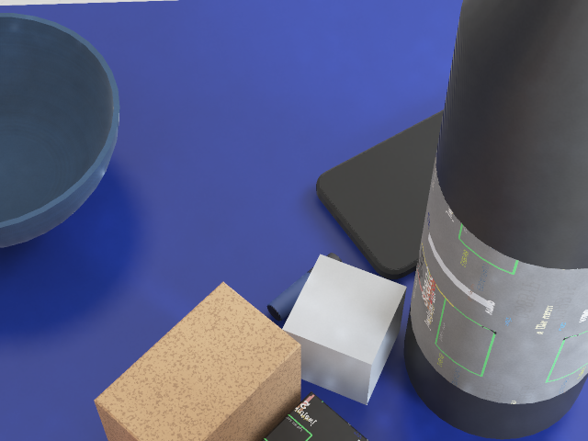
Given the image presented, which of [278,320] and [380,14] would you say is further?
[380,14]

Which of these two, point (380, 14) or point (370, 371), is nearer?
point (370, 371)

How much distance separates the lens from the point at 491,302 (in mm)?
438

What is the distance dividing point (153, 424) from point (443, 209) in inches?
5.79

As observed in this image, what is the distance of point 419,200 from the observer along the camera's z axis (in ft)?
1.967

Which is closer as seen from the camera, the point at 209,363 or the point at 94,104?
the point at 209,363

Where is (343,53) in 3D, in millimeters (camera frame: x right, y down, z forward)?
(28, -97, 666)

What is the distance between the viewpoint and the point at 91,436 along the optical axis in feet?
1.762

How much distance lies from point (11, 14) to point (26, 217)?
13.0 cm

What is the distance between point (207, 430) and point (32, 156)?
223 millimetres

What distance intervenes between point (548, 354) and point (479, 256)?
6.8cm

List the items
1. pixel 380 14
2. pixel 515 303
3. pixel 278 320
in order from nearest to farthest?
pixel 515 303
pixel 278 320
pixel 380 14

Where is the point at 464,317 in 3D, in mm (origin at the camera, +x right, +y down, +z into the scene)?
(68, 39, 459)

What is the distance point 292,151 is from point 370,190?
0.053 meters

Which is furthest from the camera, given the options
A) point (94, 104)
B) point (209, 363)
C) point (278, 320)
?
point (94, 104)

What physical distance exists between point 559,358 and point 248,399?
5.06 inches

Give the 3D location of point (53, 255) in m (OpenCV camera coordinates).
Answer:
(-0.124, 0.018, 0.591)

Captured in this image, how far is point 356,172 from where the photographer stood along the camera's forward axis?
61.0 centimetres

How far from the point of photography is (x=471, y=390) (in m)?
0.502

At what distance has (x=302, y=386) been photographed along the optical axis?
0.551m

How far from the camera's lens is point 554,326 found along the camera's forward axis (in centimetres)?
44.2

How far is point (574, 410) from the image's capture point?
0.544 m

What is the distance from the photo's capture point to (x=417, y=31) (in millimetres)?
675
